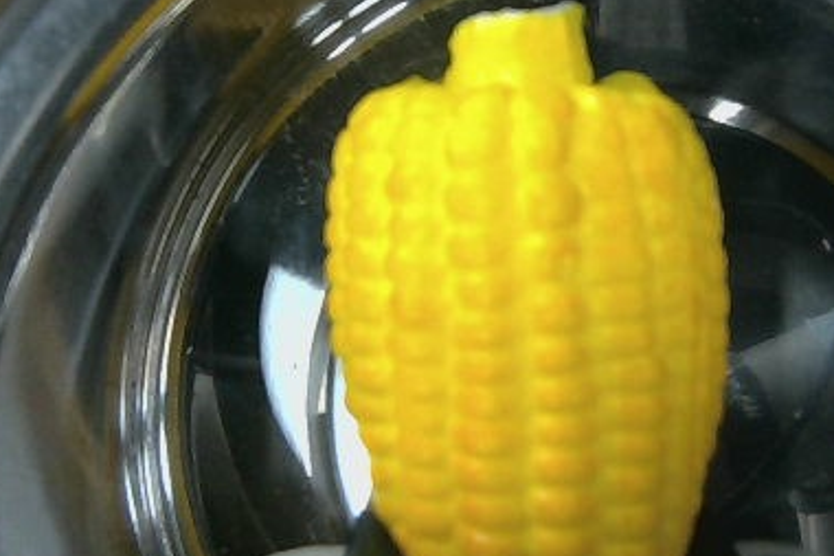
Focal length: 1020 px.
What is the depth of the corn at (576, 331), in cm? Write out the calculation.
True size: about 5.0 cm
Endpoints: (333, 340), (726, 327)
Apparent size = sqrt((726 - 333)^2 + (340 - 327)^2) = 393 px
Distance = focal length * true size / apparent size = 1020 * 5.0 / 393 = 13.0 cm
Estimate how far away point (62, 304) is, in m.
0.164
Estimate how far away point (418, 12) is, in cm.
19.0
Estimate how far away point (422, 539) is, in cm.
12.5
